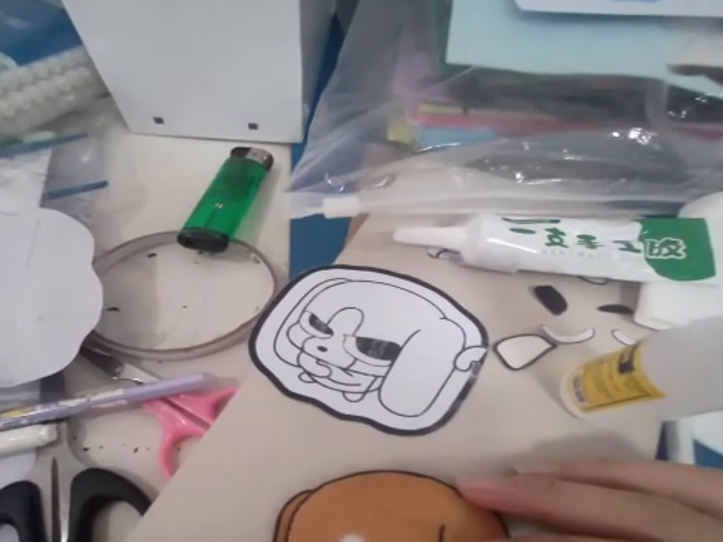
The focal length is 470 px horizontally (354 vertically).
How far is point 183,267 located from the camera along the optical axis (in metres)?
0.21

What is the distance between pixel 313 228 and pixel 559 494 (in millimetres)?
164

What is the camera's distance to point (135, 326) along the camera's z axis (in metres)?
0.18

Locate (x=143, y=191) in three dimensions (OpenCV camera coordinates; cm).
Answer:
(-10.8, -5.1, 23.5)

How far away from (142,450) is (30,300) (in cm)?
8.0

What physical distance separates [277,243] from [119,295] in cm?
7.7

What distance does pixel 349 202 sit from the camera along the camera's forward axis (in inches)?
6.48

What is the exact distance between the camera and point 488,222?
0.18 meters

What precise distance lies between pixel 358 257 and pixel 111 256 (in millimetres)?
110

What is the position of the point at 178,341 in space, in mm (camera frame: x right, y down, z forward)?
(-75, 37, 181)

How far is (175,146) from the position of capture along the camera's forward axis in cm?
25.5

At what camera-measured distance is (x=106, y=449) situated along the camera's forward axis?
0.15 meters

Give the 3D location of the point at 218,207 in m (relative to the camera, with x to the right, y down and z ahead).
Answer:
(-0.064, -0.036, 0.211)

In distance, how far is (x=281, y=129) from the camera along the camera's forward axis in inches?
10.10

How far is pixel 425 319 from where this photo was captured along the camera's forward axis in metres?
0.17

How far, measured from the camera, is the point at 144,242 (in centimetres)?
21.2
